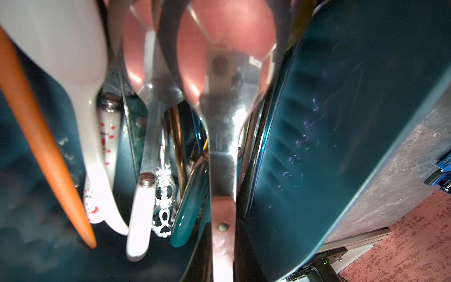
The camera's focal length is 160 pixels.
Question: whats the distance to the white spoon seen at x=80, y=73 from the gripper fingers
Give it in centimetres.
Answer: 10.1 centimetres

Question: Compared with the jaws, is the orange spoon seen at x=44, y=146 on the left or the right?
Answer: left

